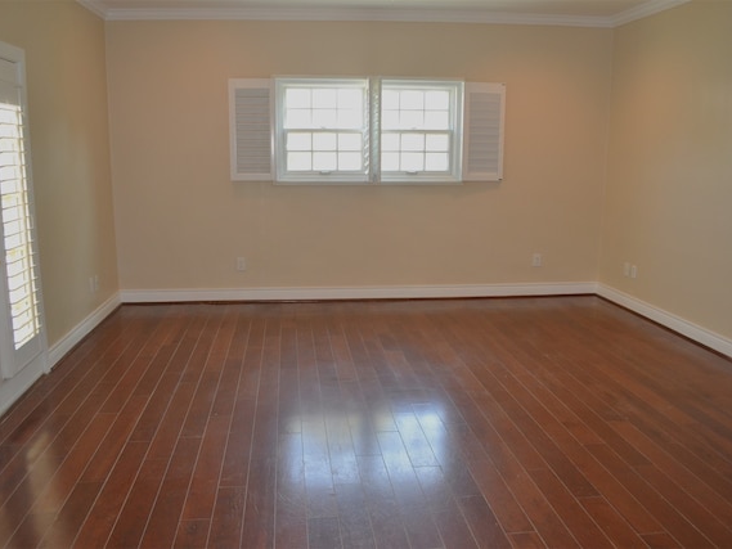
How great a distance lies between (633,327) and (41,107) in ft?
15.9

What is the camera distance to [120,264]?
5.85 metres

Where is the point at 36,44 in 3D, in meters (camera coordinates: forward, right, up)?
(3.99, -2.13, 1.49)

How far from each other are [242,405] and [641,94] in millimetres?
4379

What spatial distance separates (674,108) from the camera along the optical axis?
198 inches

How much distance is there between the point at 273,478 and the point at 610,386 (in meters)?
2.28

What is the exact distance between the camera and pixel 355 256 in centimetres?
604

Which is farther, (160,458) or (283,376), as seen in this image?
(283,376)

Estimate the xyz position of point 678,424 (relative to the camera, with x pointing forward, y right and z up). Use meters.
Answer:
(3.39, 1.70, -0.82)

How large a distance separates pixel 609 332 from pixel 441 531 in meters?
3.23

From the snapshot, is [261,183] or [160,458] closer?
[160,458]

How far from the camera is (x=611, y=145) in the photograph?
19.8ft

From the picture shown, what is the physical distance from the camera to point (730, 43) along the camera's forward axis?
174 inches

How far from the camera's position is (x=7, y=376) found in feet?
11.3

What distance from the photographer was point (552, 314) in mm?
5693

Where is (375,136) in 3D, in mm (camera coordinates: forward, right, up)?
(5770, 84, 1281)

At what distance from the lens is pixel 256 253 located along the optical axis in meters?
5.94

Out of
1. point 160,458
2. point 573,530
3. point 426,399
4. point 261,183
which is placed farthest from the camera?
point 261,183

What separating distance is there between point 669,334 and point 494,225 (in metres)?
1.89

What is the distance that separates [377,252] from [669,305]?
2616mm

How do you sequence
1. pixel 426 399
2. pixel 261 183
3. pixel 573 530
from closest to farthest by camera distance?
pixel 573 530
pixel 426 399
pixel 261 183

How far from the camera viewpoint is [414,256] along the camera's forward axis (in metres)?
6.11

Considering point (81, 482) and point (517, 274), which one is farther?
point (517, 274)
